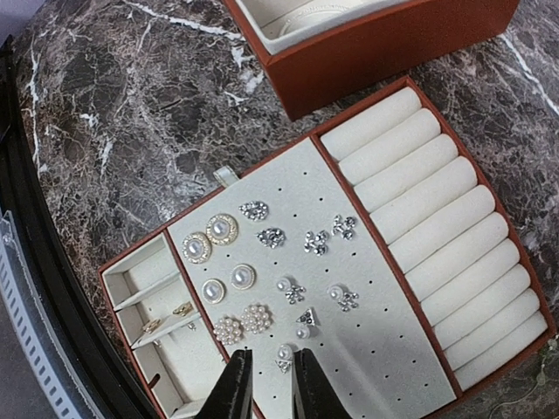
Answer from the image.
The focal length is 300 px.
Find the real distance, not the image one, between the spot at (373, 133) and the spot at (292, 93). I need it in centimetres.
4.4

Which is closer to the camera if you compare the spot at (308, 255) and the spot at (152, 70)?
spot at (308, 255)

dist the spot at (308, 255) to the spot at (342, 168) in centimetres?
4.3

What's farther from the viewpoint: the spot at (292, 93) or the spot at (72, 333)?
spot at (72, 333)

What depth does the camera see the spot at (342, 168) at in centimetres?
13.6

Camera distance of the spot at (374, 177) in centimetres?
13.1

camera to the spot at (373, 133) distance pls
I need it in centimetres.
13.5

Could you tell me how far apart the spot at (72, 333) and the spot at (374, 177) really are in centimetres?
24.2

